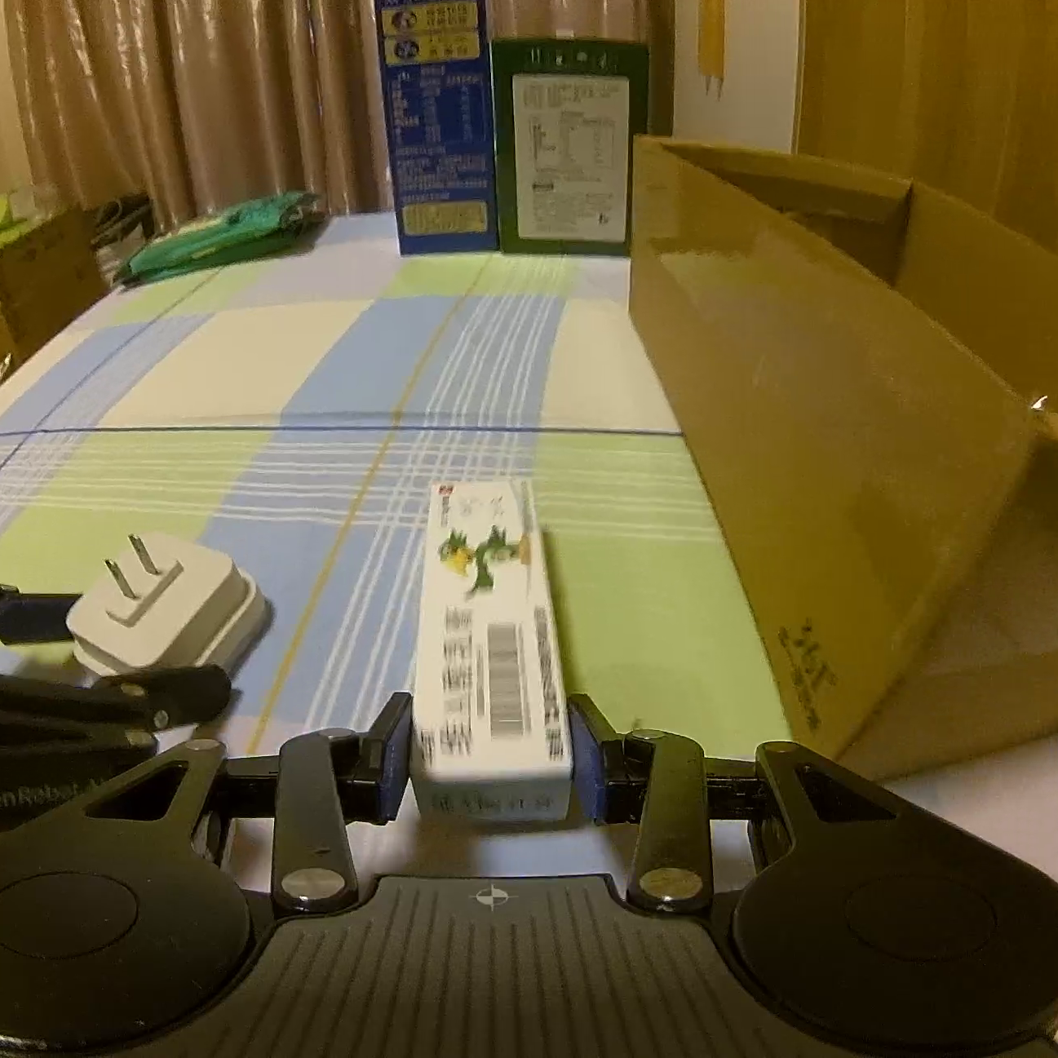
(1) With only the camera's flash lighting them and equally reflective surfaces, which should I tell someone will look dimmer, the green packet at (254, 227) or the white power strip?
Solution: The green packet.
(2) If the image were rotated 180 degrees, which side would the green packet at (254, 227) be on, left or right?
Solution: Right.
